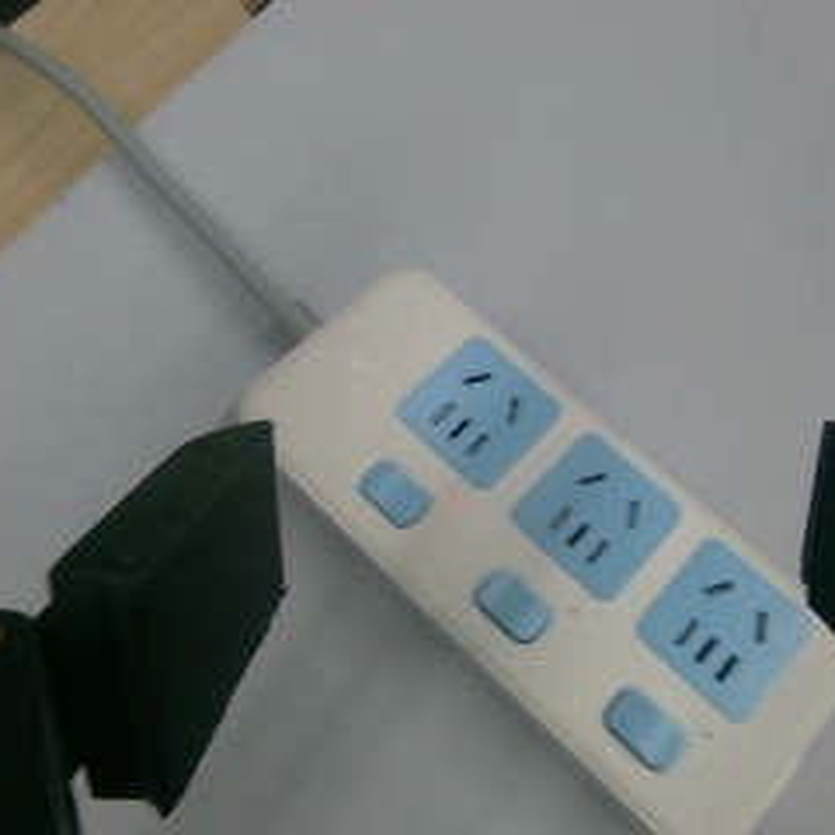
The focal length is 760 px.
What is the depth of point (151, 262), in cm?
25.1
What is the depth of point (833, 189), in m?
0.28
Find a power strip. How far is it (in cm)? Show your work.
Location: (652, 645)
Edges: (325, 327), (788, 773)
Apparent span = sqrt((788 - 325)^2 + (773 - 327)^2) = 643 px
Real span ≈ 16.4 cm
Distance = focal length * real span / apparent span = 760 * 16.4 / 643 = 19.4 cm
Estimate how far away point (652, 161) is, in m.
0.28
